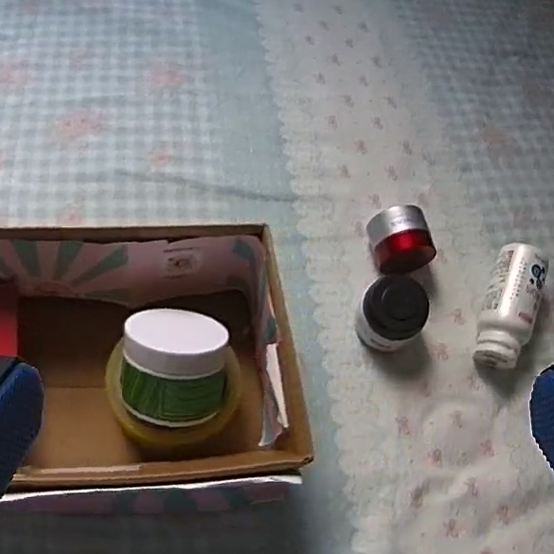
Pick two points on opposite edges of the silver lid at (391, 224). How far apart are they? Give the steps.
Actual size ≈ 5.0 cm
Edge pixels: (367, 230), (424, 216)
Size in pixels = √((424 - 367)² + (230 - 216)²) = 59 px
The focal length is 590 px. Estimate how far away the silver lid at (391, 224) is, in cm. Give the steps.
Depth = focal length · actual size / size in pixels = 590 · 5.0 / 59 = 50.0 cm
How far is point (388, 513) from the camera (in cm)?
38.8
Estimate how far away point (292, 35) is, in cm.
65.0
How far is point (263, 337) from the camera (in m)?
0.414
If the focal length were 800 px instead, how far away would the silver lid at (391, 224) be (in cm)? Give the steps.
Depth = focal length · actual size / size in pixels = 800 · 5.0 / 59 = 67.8 cm
